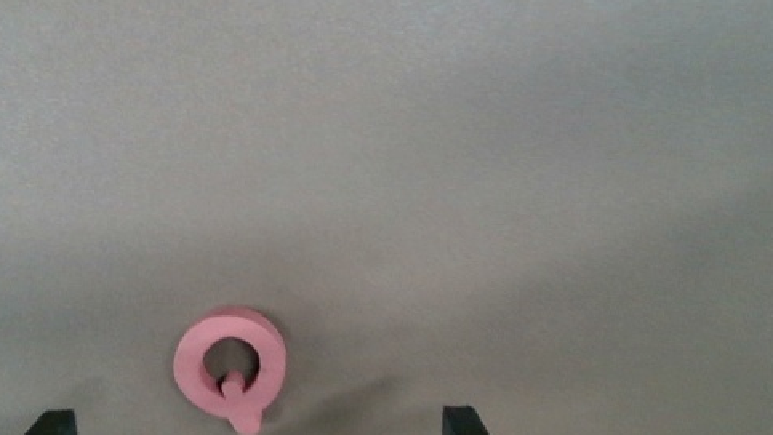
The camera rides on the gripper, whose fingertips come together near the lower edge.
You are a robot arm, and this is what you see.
Left or right of the gripper: the pink letter at <231, 365>?
Answer: left
Is the pink letter at <231, 365> still farther away than 40 millimeters along the line the tool tip is pointing? Yes or no?
Answer: no
vertical offset, wrist-cam image, gripper line to the pink letter at <231, 365>
Give it in millimetres. Just the number. Use signs: + is up.
Answer: +5
